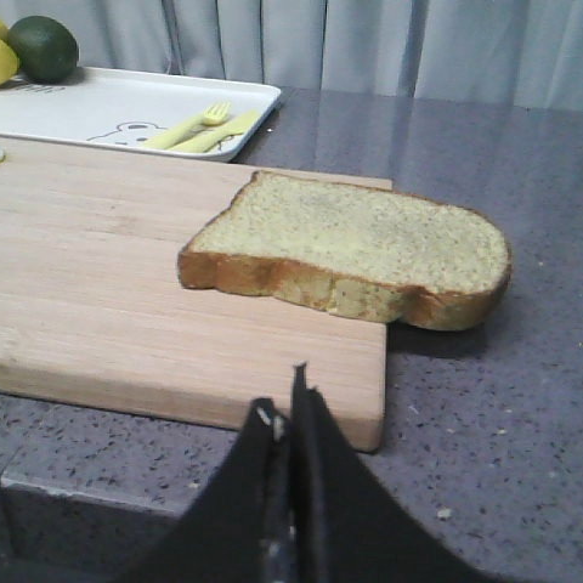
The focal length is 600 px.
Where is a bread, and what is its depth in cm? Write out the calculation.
Pixel: (344, 249)
Edge pixels: (203, 228), (509, 275)
Size in the image = √((509 - 203)² + (275 - 228)²) = 310 px
Physical size ≈ 14.1 cm
Distance from the camera = focal length × physical size / size in the image = 600 × 14.1 / 310 = 27.3 cm
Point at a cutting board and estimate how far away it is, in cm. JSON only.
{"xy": [35, 288], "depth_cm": 26.4}
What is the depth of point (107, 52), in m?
0.773
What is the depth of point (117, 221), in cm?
33.0
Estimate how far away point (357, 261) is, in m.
0.263
